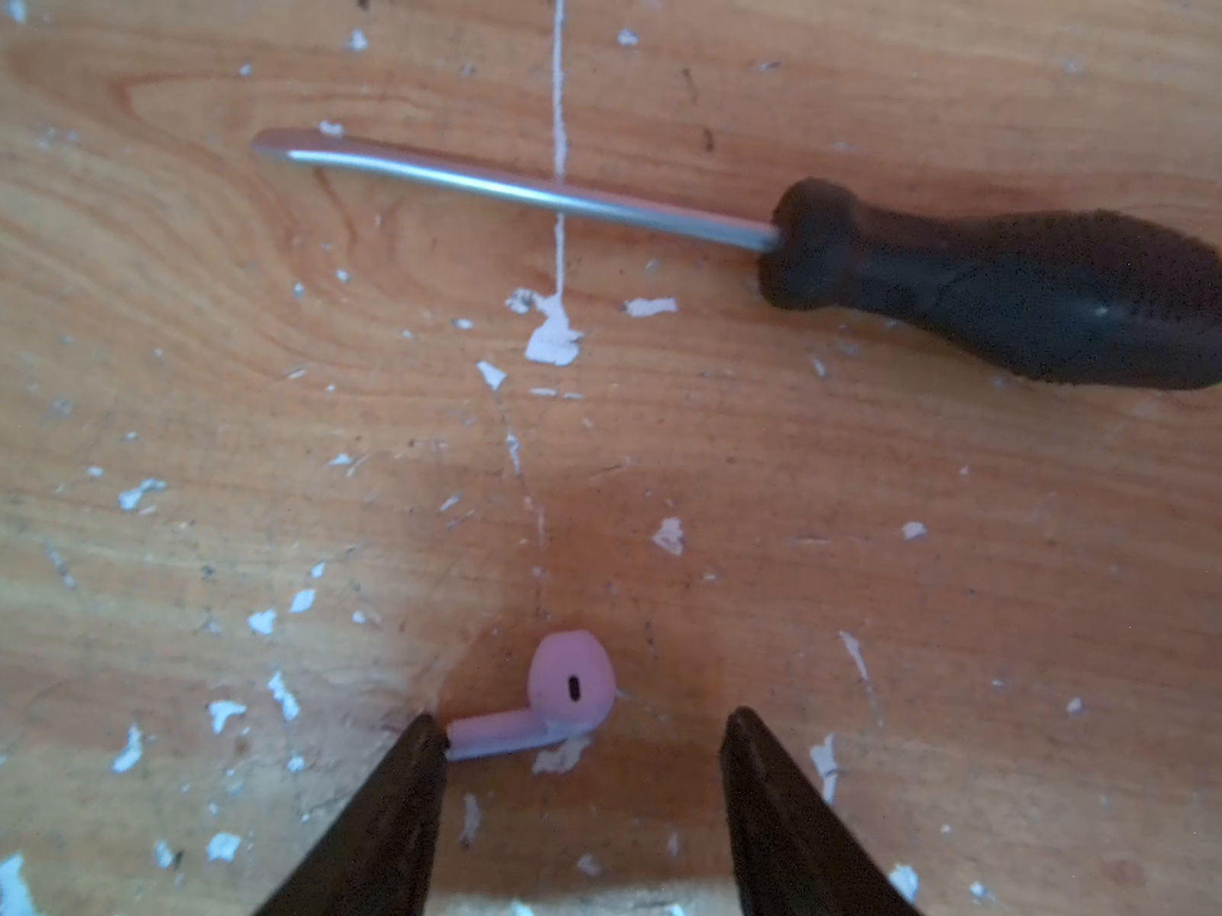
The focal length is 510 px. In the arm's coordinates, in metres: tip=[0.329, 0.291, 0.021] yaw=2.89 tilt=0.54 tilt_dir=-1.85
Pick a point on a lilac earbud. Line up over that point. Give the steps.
Lilac earbud: pixel (571, 681)
Going straight down, the gripper lands at: (582, 736)
Offset right in the picture ~ -0.002 m
Offset up in the picture ~ 0.009 m
Picture right, in the arm's axes = (cos(yaw), sin(yaw)) = (cos(2.89), sin(2.89)) = (-0.969, 0.249)
Picture up, in the arm's axes = (-sin(yaw), cos(yaw)) = (-0.249, -0.969)
Move = offset right * picture right + offset up * picture up = -0.002 * (-0.969, 0.249) + 0.009 * (-0.249, -0.969) = (0.000, -0.009) m
Goal = tip + move = (0.329, 0.291) + (0.000, -0.009) = (0.329, 0.282) m
Length of the move = sqrt(0.000**2 + (-0.009)**2) = 0.009 m
Lined up already (within 0.02 m)? 0.009 < 0.02, so yes
